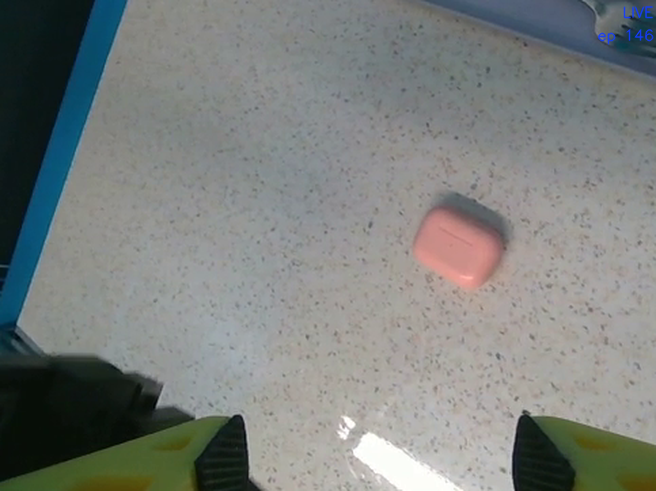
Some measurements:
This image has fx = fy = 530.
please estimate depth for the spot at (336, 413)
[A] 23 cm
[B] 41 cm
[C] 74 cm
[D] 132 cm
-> B
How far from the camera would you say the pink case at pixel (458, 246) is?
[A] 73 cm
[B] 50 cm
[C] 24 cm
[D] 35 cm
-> D
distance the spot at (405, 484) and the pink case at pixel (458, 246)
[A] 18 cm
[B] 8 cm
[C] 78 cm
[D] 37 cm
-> A
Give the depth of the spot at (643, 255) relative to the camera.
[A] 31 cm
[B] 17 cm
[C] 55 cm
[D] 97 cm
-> A
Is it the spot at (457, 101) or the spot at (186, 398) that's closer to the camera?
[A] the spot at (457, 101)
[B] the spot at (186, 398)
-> A
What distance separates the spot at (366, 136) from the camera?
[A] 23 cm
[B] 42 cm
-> B
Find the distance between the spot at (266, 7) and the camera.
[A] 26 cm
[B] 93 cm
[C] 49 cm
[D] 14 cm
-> C
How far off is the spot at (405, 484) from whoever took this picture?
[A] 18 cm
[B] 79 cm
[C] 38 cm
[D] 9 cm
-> C
